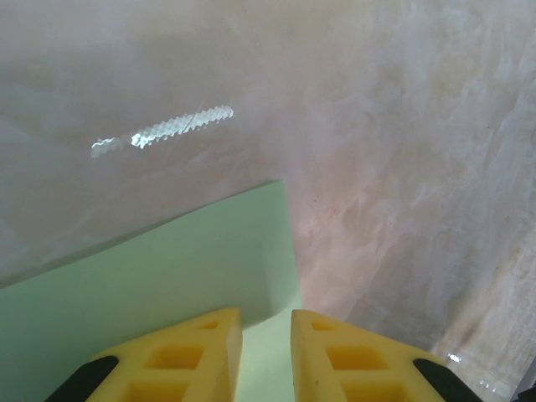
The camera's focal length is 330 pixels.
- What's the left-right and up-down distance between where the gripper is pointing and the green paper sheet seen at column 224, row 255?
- Shift it 1.1 centimeters left and 2.1 centimeters up.
